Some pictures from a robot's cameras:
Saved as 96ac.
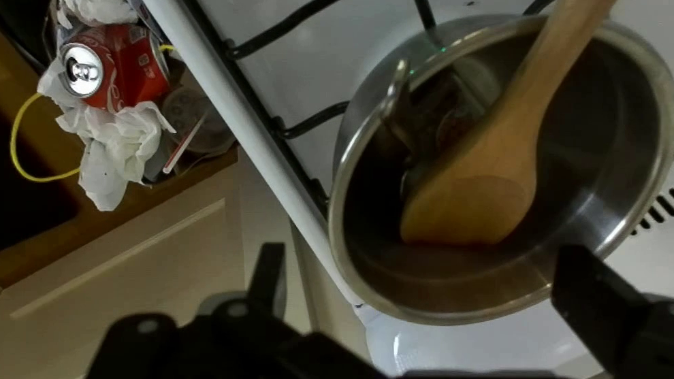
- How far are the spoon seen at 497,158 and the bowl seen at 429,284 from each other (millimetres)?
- Roughly 88 mm
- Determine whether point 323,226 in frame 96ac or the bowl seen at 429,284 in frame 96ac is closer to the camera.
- The bowl seen at 429,284 in frame 96ac
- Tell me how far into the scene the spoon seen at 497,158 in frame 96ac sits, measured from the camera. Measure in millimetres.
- Roughly 241 mm
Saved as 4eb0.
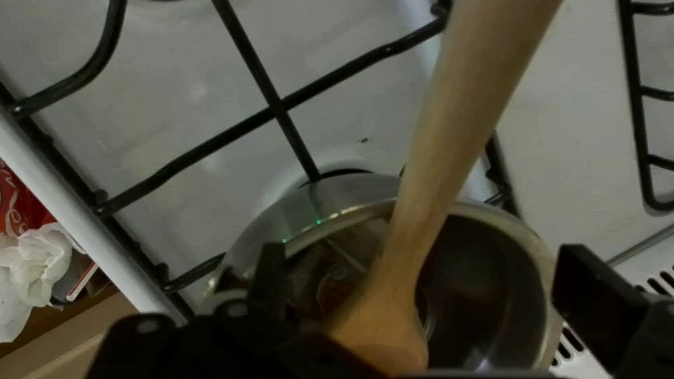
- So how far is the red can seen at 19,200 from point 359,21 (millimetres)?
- Roughly 376 mm
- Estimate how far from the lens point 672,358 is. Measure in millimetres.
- Roughly 92 mm
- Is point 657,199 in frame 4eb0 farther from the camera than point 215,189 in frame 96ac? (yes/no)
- No
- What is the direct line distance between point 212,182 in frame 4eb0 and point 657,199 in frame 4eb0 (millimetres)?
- Roughly 337 mm
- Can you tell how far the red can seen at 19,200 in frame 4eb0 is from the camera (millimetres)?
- Roughly 467 mm
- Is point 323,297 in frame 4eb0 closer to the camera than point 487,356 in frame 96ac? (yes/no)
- Yes
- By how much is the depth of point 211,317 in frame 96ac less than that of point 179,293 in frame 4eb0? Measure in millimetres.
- 197 mm
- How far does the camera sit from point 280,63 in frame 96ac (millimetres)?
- Roughly 322 mm
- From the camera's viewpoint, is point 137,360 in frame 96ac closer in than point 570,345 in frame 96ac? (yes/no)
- Yes
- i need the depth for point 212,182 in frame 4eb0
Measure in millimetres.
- Roughly 304 mm
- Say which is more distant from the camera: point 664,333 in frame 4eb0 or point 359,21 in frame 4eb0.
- Point 359,21 in frame 4eb0
